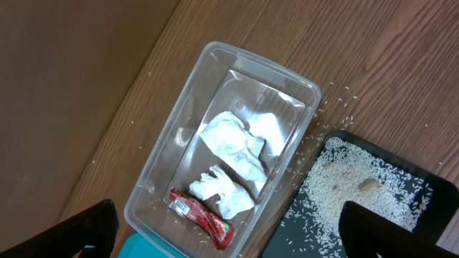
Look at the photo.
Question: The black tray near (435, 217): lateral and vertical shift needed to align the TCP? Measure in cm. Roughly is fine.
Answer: right: 29 centimetres, then down: 18 centimetres

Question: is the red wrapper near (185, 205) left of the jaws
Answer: yep

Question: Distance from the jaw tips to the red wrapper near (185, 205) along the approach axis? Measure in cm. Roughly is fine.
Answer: ~25 centimetres

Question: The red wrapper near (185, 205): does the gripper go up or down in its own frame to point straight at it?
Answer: down

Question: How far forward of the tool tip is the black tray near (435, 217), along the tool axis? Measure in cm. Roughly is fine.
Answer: ~18 centimetres

